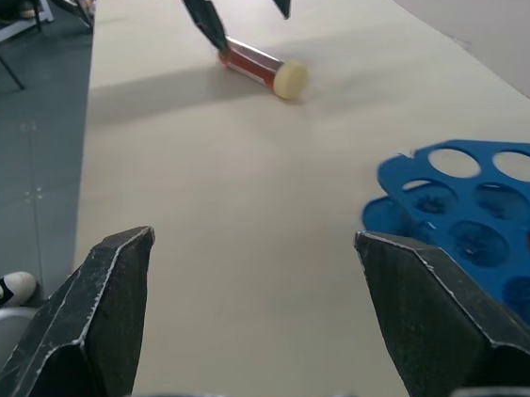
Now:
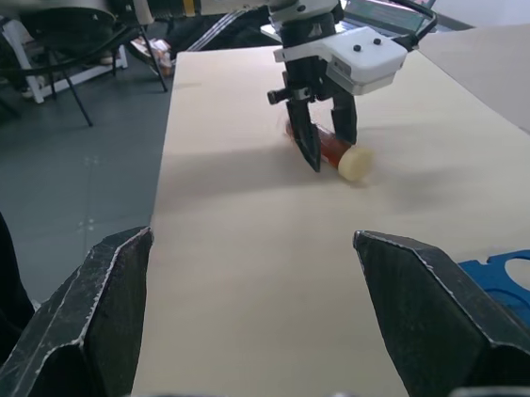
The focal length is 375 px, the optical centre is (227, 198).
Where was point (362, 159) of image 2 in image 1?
[296, 76]
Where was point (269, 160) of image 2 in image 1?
[203, 88]
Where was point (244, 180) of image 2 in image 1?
[178, 110]
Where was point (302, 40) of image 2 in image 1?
out of view
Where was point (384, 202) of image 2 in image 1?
[321, 116]
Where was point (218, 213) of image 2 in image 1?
[153, 146]
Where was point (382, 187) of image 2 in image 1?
[318, 102]
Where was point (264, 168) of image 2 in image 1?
[198, 97]
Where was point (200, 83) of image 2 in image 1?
[125, 17]
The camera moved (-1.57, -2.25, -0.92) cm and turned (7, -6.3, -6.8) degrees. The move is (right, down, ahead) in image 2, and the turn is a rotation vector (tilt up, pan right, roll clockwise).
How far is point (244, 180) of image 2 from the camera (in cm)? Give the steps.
Match in image 1: (178, 110)
Lens distortion: small
Without the rotation = (178, 110) rotated by (-7, 6.3, 6.8) degrees = (228, 155)
Shift in y = 155 − 180 = -25 px
Pixels from centre = 155 − 198 = -43 px
Depth = (focal length × move down − pixels from centre × move ahead) ÷ shift = (375 × (-2.25) − (-43) × (-0.92)) ÷ (-25) = (-843.75 − 39.56) ÷ (-25) = -883.31 ÷ (-25) = 35.3 cm
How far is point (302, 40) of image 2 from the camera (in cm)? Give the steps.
Match in image 1: out of view, so can't triangulate
Depth ≈ 31.1 cm
